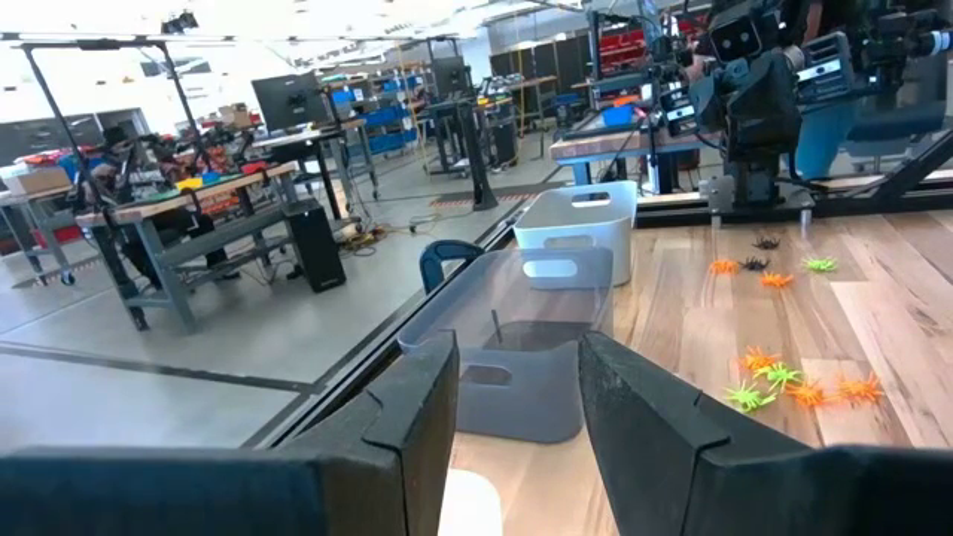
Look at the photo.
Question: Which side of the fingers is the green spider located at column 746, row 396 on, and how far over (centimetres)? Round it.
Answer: Right 18 centimetres

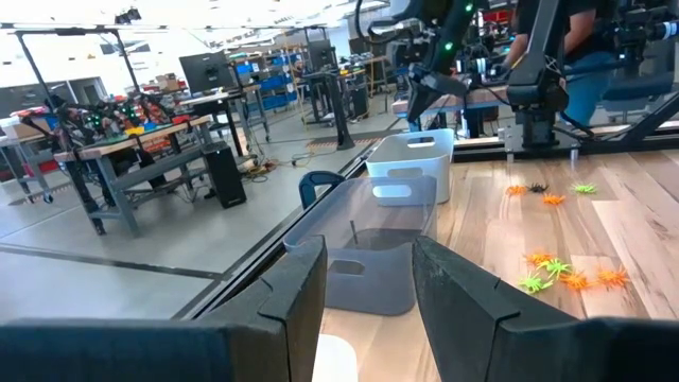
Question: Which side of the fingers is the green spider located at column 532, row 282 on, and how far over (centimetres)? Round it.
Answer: Right 18 centimetres

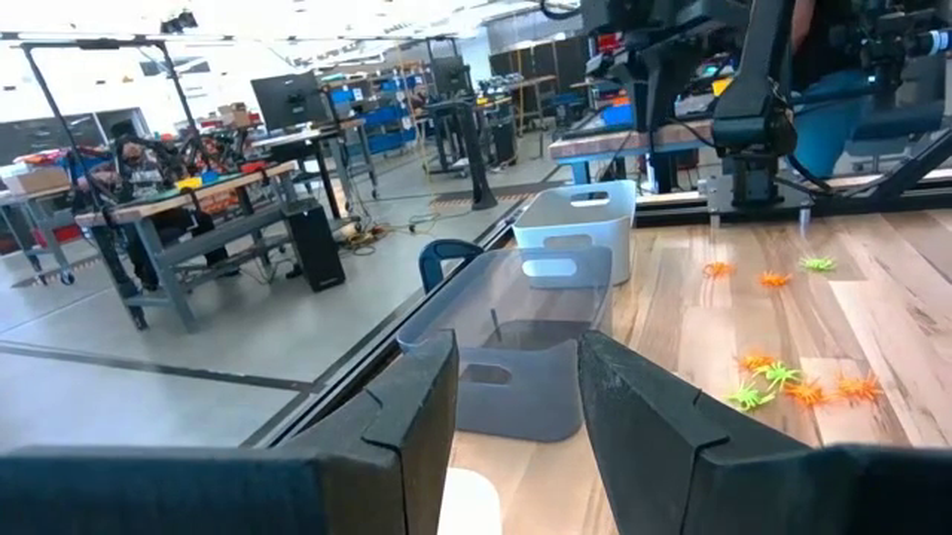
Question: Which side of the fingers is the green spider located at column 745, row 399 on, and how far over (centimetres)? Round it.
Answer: Right 18 centimetres

